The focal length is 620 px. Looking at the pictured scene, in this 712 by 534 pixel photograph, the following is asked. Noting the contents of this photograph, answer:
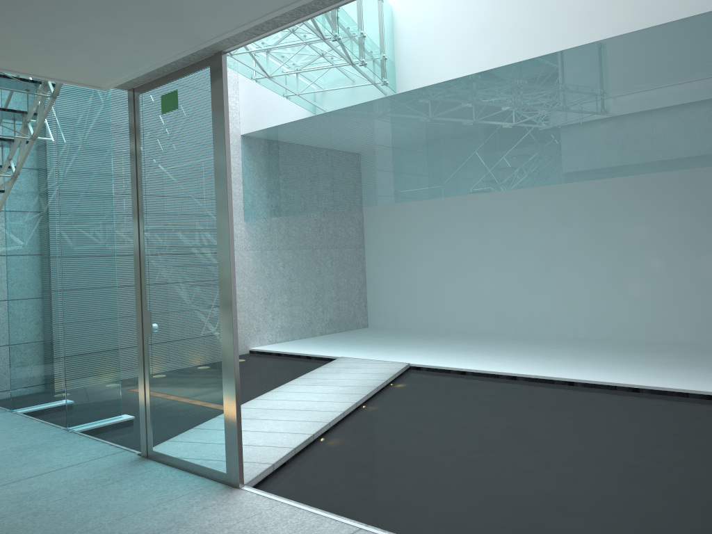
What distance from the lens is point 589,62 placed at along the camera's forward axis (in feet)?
15.9

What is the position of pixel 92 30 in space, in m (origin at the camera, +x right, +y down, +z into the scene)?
(-1.06, -0.86, 2.47)

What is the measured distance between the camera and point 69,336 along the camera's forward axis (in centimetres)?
401

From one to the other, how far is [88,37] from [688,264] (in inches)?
241

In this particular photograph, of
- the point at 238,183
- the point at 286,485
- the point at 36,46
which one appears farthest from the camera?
the point at 238,183

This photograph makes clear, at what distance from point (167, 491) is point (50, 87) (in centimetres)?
249

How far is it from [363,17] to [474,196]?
11.6 feet

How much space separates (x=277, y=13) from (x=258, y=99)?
17.1 feet

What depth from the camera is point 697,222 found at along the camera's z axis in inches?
252

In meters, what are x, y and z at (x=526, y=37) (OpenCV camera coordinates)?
(1.43, -1.75, 5.18)

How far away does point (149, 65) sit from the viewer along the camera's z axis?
2936 mm

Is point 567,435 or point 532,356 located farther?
point 532,356

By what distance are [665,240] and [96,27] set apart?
608 cm

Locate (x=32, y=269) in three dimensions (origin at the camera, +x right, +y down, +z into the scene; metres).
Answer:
(-2.30, 0.17, 4.37)

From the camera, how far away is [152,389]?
334 cm

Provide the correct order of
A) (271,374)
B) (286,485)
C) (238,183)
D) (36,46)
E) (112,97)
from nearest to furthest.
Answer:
(36,46) → (286,485) → (112,97) → (271,374) → (238,183)

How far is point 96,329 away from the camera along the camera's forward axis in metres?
3.76

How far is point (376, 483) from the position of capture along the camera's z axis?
118 inches

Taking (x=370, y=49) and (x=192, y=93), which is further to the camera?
(x=370, y=49)

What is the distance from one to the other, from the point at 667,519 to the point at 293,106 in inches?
222

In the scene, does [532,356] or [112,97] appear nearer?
[112,97]

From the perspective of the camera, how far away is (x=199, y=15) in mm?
2376

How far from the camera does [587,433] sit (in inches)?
144
